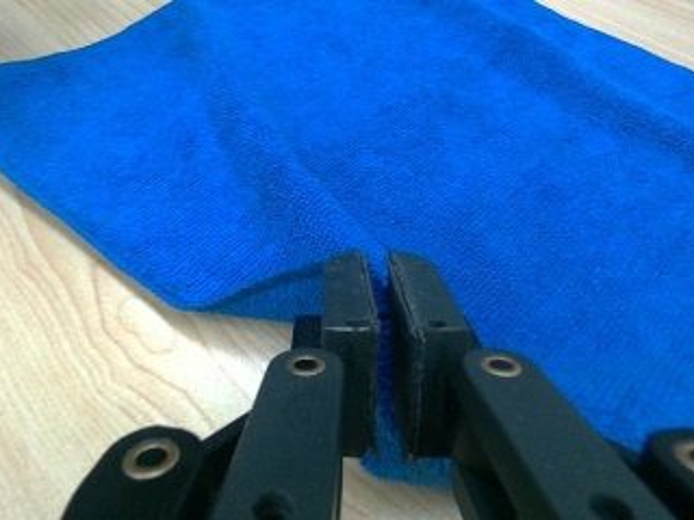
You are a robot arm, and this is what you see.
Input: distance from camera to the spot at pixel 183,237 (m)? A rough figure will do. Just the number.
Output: 0.17
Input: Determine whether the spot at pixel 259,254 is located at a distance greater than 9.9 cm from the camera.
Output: yes
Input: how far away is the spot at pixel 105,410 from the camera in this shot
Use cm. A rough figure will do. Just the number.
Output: 13
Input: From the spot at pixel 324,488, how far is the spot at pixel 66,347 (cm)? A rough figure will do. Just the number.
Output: 12
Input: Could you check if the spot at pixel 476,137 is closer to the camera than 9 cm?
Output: no
